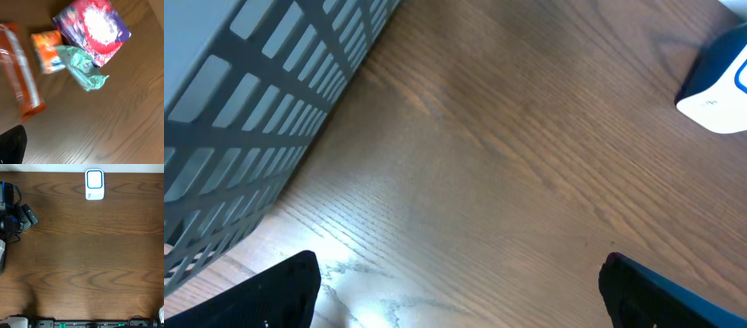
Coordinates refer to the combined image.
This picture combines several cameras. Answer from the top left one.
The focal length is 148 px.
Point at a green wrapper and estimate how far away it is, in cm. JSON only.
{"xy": [84, 70], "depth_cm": 28.4}
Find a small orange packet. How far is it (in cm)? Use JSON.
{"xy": [47, 50], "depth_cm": 27.9}
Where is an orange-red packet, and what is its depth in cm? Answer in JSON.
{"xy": [16, 75], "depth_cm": 26.2}
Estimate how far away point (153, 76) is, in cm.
44.5
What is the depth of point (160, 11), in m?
0.439
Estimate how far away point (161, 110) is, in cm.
46.1
